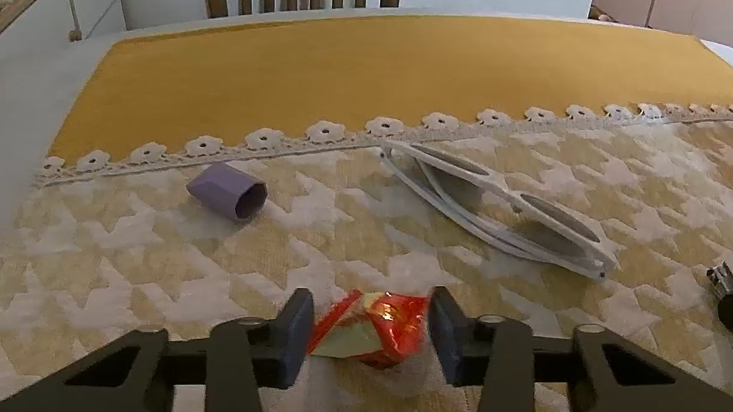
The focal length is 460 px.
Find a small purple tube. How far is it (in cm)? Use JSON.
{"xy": [230, 192], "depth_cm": 19.5}
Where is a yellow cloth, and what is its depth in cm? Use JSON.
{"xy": [227, 82], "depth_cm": 29.4}
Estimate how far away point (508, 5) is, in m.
1.129
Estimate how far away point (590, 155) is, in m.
0.253
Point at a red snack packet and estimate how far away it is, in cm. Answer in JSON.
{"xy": [376, 330], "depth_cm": 14.5}
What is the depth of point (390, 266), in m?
0.188
